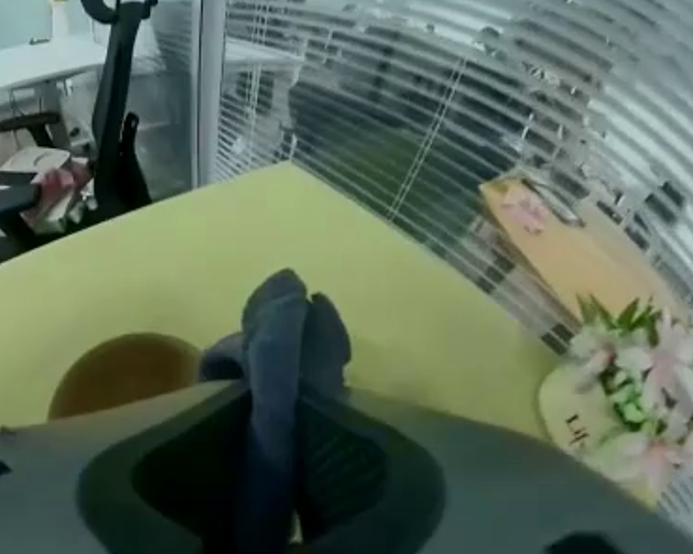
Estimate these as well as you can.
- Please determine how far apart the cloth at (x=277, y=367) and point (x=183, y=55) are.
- 0.74 m or so.
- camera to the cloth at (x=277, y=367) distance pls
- The camera is 0.10 m from the cloth at (x=277, y=367).
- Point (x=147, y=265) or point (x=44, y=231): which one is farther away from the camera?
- It's point (x=44, y=231).
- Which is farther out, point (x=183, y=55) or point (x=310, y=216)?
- It's point (x=183, y=55).
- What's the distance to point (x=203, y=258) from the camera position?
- Close to 0.29 m.
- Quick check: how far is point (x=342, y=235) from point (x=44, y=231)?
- I get 0.77 m.
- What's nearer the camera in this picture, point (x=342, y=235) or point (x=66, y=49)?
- It looks like point (x=342, y=235) is nearer.
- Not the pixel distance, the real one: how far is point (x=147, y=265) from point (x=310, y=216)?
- Somewhere around 0.23 m.
